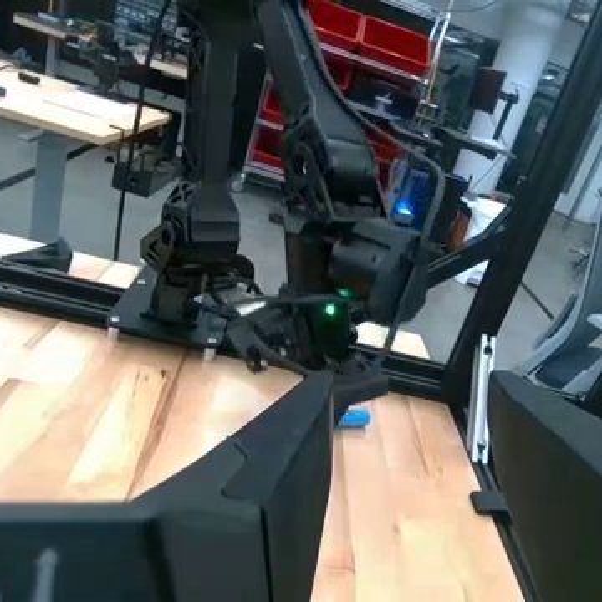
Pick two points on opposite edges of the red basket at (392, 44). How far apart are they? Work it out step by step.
Actual size ≈ 60.1 cm
Opposite edges: (361, 34), (429, 58)
Size in the image = √((429 − 361)² + (58 − 34)²) = 72 px
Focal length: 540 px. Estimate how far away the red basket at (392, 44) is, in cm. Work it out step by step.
Depth = focal length × actual size / size in the image = 540 × 60.1 / 72 = 450.8 cm
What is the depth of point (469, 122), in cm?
424.0
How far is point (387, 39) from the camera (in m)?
4.509
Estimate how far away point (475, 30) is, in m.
4.649
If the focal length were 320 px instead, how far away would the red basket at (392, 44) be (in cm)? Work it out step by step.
Depth = focal length × actual size / size in the image = 320 × 60.1 / 72 = 267.1 cm
